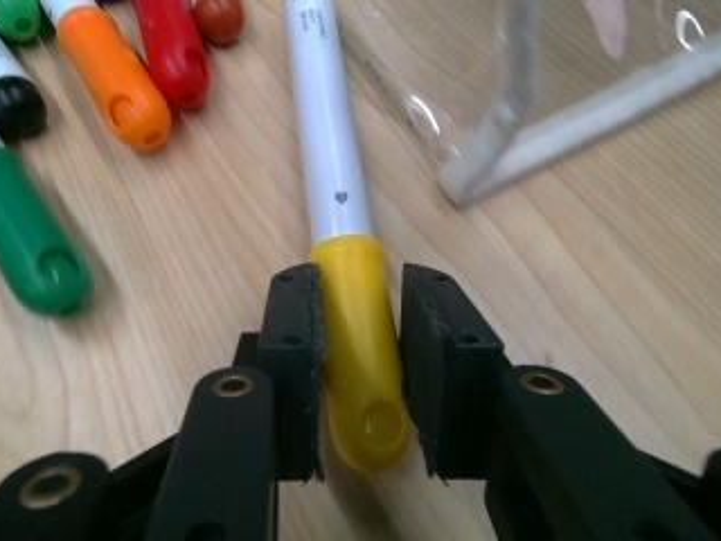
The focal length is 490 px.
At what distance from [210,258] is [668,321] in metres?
0.112

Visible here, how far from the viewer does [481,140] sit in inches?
4.83

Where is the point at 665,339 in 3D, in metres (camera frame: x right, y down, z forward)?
(0.071, 0.016, 0.121)

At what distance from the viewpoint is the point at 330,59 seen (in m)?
0.133

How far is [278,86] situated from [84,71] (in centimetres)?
5.3

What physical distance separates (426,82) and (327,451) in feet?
0.368

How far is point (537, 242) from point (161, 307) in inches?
3.74

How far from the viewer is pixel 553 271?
126 millimetres

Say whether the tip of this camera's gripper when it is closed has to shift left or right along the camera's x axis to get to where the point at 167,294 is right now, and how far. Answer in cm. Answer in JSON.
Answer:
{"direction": "left", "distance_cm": 4.5}

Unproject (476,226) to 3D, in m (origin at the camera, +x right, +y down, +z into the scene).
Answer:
(0.030, -0.011, 0.130)

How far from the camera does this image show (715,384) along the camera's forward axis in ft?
0.384

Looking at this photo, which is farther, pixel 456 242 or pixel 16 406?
pixel 456 242

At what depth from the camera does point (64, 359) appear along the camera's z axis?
105mm

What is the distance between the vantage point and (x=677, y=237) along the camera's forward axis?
13.3 cm

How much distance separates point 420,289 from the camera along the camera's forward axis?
0.083 m

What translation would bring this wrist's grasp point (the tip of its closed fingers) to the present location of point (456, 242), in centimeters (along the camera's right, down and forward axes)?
(2.5, -1.4, 1.4)

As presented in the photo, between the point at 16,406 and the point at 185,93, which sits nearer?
the point at 16,406

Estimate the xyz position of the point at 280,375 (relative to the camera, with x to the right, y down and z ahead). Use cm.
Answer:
(-1.1, 1.5, 6.8)

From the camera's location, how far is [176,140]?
0.438ft

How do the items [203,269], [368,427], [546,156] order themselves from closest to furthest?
[368,427] → [203,269] → [546,156]

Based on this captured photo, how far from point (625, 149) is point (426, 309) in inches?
3.97

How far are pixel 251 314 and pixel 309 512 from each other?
4.5 centimetres

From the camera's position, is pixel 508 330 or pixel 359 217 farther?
pixel 508 330

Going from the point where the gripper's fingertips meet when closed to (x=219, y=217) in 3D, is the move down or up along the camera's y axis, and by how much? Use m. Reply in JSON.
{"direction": "up", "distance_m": 0.020}

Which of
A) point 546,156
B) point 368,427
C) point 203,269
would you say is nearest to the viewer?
point 368,427

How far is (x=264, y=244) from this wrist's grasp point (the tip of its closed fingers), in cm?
2.8

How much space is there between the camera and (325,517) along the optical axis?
98 mm
